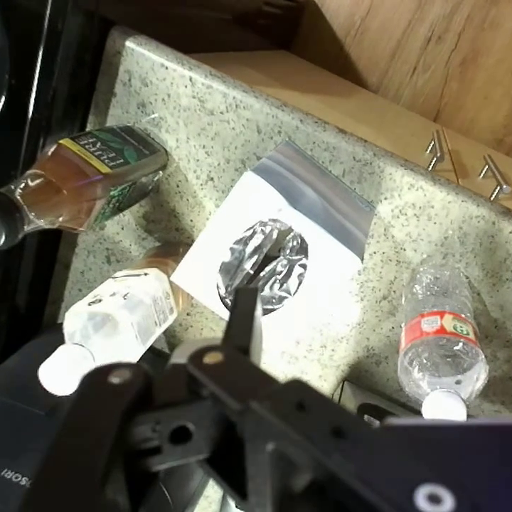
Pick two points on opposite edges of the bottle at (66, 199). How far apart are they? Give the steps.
Actual span ~ 6.6 cm
Edge pixels: (41, 156), (84, 229)
Apparent span = sqrt((84 - 41)**2 + (229 - 156)**2) = 85 px
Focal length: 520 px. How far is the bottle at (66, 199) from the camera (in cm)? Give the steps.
Distance from the camera = focal length * actual span / apparent span = 520 * 6.6 / 85 = 40.4 cm
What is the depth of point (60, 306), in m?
0.642
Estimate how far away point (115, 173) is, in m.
0.442
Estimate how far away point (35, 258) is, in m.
0.584
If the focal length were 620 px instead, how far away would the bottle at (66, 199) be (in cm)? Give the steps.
Distance from the camera = focal length * actual span / apparent span = 620 * 6.6 / 85 = 48.1 cm
